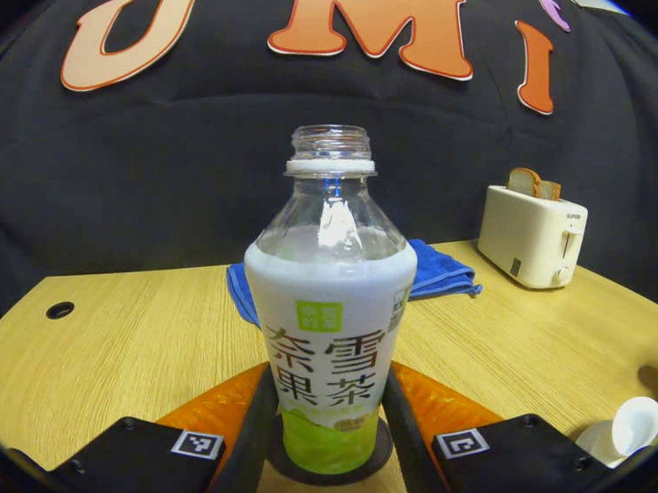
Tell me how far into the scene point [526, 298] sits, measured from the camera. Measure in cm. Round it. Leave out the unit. 38
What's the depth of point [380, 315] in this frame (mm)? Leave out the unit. 90
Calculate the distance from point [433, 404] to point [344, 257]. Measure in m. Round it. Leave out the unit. 0.08
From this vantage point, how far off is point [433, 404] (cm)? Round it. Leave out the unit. 10
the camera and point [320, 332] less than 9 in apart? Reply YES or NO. YES
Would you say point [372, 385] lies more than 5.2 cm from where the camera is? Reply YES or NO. YES
